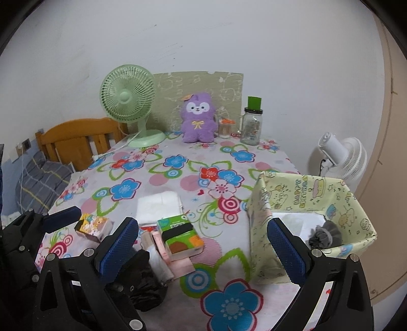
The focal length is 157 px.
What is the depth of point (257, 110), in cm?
51.6
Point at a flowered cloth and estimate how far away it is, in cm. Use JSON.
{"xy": [178, 166], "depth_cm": 45.5}
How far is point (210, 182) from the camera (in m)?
0.388
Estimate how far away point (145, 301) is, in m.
0.136
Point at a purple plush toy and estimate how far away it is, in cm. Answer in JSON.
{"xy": [198, 118], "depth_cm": 56.9}
